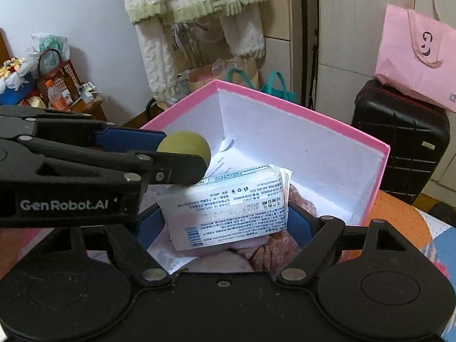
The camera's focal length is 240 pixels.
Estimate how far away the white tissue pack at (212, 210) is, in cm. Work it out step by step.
Real size ~ 7.4 cm
Endpoints: (165, 221), (288, 195)
Size in the image = sqrt((288 - 165)**2 + (221 - 195)**2) = 126 px
Depth = focal length * real size / size in the image = 240 * 7.4 / 126 = 14.1 cm
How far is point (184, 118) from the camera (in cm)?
25.9
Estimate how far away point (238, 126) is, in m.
0.300
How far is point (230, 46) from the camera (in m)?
1.050
